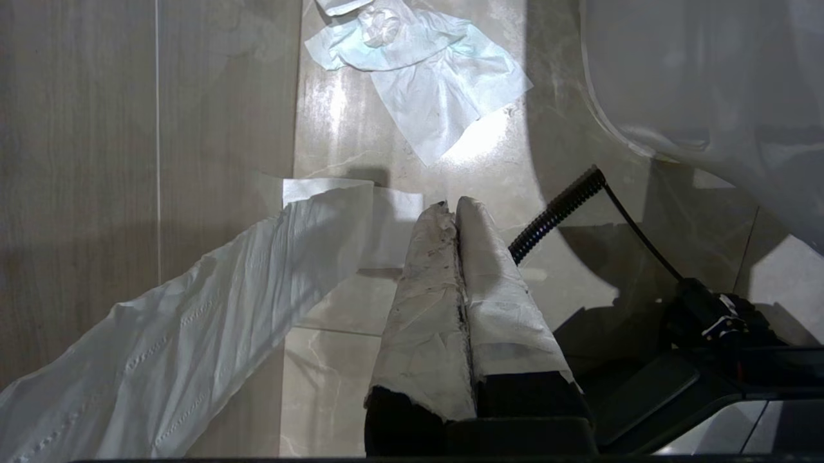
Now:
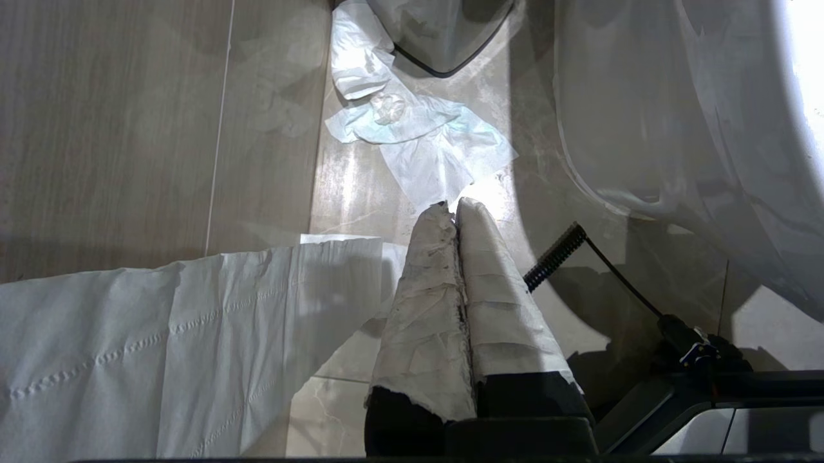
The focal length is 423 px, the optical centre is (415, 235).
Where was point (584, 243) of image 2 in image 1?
[602, 190]
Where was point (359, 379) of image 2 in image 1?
[354, 330]
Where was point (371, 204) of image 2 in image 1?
[362, 143]
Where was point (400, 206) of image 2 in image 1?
[395, 145]
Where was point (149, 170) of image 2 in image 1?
[46, 142]
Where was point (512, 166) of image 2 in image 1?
[525, 98]
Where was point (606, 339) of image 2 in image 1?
[615, 292]
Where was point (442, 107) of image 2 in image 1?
[445, 25]
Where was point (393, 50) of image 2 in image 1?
out of view
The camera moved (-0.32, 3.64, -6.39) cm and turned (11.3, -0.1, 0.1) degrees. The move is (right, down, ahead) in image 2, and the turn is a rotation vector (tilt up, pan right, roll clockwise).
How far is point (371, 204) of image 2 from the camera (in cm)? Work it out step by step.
Match in image 1: (362, 143)
Lens distortion: small
With the camera's turn undone = (362, 143) rotated by (-11.3, 0.1, -0.1) degrees = (364, 228)
Shift in y = 228 - 204 = 24 px
Pixels from centre = 228 - 235 = -7 px
Depth = (focal length * move down - pixels from centre * move ahead) / shift = (423 * 3.64 - (-7) * (-6.39)) / 24 = (1539.72 - 44.73) / 24 = 1494.99 / 24 = 62.3 cm
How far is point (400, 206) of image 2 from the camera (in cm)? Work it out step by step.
Match in image 1: (395, 145)
Lens distortion: small
With the camera's turn undone = (395, 145) rotated by (-11.3, 0.1, -0.1) degrees = (396, 230)
Shift in y = 230 - 206 = 24 px
Pixels from centre = 230 - 235 = -5 px
Depth = (focal length * move down - pixels from centre * move ahead) / shift = (423 * 3.64 - (-5) * (-6.39)) / 24 = (1539.72 - 31.95) / 24 = 1507.77 / 24 = 62.8 cm
